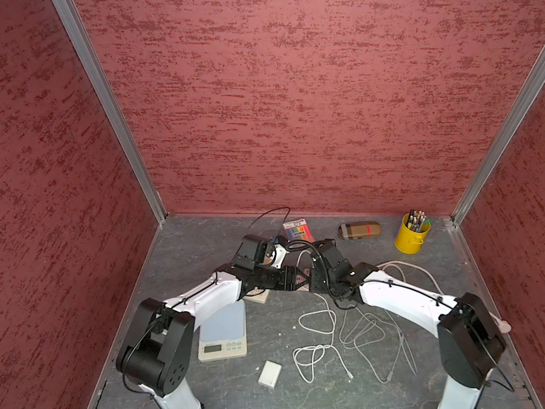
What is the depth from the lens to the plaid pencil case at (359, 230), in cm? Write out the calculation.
Actual size ≈ 17.6 cm
Opposite edges: (337, 232), (381, 228)
Apparent size = √((381 − 337)² + (232 − 228)²) = 44 px
Focal length ≈ 310 px
Depth = focal length × actual size ÷ apparent size = 310 × 17.6 ÷ 44 = 124.0 cm
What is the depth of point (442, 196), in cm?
119.4
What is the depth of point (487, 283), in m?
1.092
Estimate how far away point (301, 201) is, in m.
1.210
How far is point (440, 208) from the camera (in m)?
1.243
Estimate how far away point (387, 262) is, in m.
1.087
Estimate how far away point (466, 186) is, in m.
1.162
